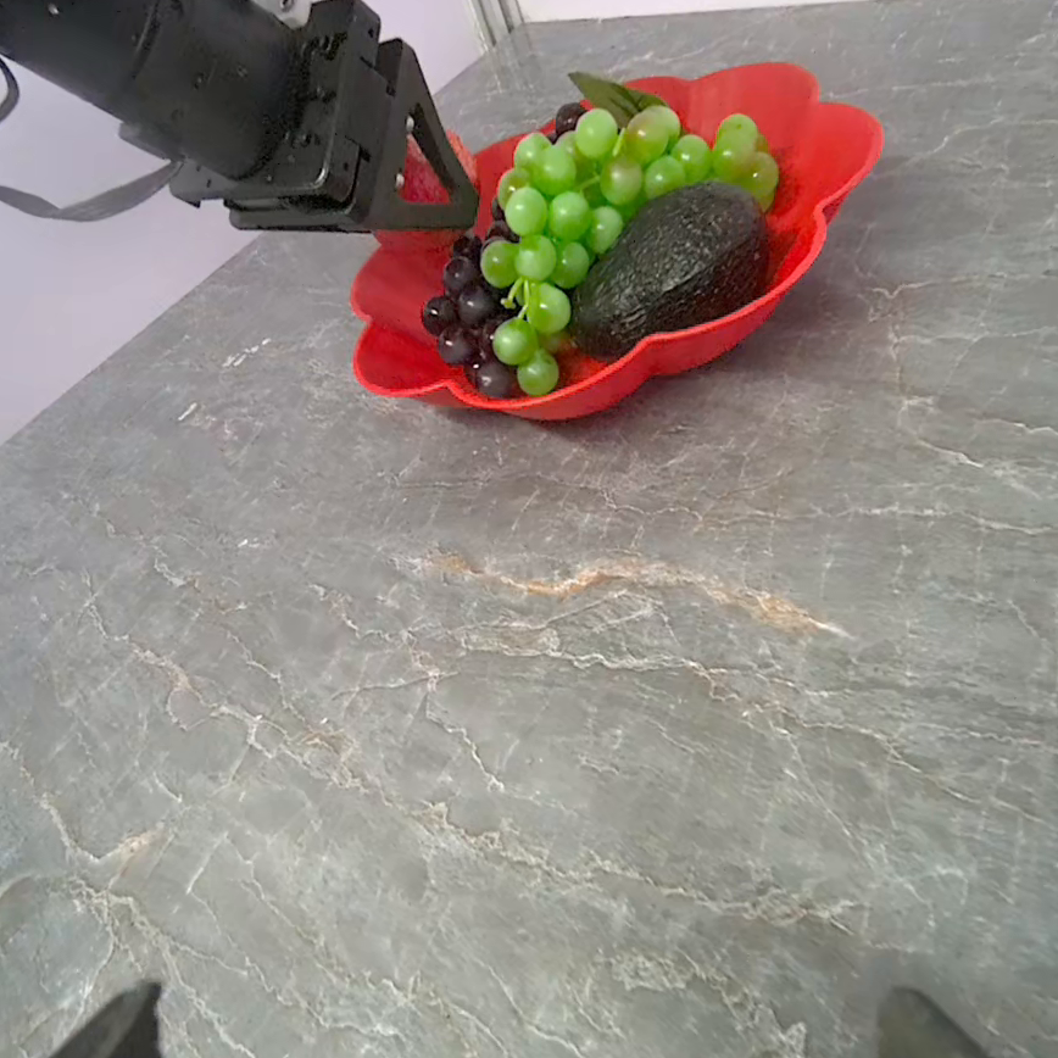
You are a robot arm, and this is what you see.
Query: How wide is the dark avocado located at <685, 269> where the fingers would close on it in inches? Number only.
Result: 2.0
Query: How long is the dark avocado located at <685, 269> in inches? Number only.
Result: 3.2
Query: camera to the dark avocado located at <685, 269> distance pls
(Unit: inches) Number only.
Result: 12.9
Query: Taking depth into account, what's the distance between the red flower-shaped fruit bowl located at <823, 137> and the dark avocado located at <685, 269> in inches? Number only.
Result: 4.3
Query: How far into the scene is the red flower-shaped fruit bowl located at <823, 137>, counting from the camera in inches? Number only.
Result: 14.6
